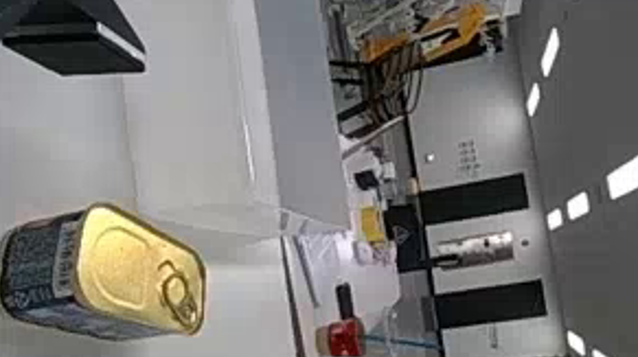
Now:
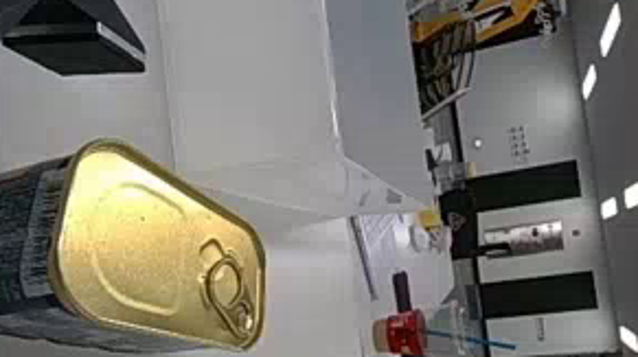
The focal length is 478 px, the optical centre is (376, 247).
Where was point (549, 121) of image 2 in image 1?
[498, 136]
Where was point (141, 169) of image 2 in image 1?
[121, 218]
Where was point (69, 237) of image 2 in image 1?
[81, 262]
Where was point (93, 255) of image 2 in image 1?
[93, 272]
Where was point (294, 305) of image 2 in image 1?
[234, 310]
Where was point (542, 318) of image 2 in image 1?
[494, 327]
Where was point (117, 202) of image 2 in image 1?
[107, 240]
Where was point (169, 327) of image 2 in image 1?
[140, 317]
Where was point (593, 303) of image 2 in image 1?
[542, 310]
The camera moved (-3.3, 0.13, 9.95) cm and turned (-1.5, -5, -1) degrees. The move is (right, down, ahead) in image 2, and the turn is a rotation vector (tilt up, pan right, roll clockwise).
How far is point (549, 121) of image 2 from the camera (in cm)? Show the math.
Same point in image 1: (498, 136)
Lens distortion: small
Corrected for the turn = (498, 136) rotated by (1.5, 5, 1) degrees = (547, 122)
Disparity in x = 547 − 549 = -2 px, too small to triangulate
Estimated depth ≈ 709.7 cm
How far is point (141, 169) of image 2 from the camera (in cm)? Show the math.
Same point in image 1: (121, 218)
Lens distortion: small
Corrected for the turn = (121, 218) rotated by (1.5, 5, 1) degrees = (173, 203)
Disparity in y = 203 − 169 = 34 px
Pixels from centre = 203 − 247 = -44 px
Depth = (focal length × move down − pixels from centre × move ahead) / disparity = (478 × 0.13 − (-44) × 9.95) / 34 = (62.14 − (-437.8)) / 34 = 499.94 / 34 = 14.7 cm
